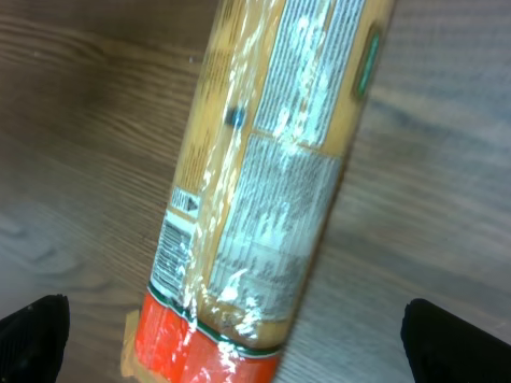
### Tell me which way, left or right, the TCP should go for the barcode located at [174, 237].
Left

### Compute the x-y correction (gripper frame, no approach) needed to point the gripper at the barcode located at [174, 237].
Left by 0.034 meters, down by 0.031 meters

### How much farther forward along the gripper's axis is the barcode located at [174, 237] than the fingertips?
0.088 meters

